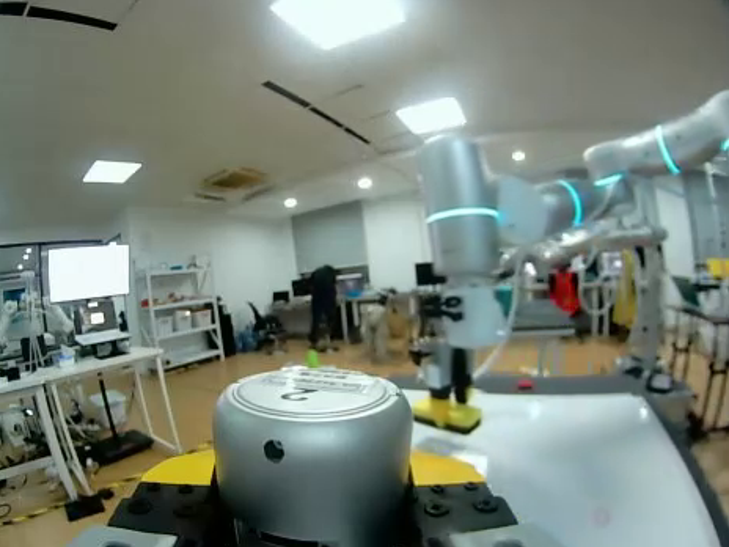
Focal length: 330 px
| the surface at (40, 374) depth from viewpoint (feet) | 3.5 |
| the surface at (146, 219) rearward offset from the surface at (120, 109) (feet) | 7.8 |
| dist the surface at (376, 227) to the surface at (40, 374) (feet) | 17.2 |
